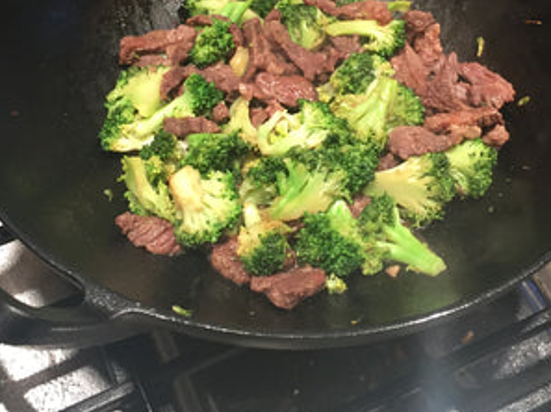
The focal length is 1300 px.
In camera coordinates, the wok rim at (243, 334) has a depth of 0.58 m.
Judging by eye, the cooked beef at (290, 286) is 0.65 m from the camera.
Taking depth into account, the cooked beef at (290, 286) and the surface at (208, 13) are 0.19 m apart.
The range from the camera to the green broccoli at (154, 119) is 0.72 m.
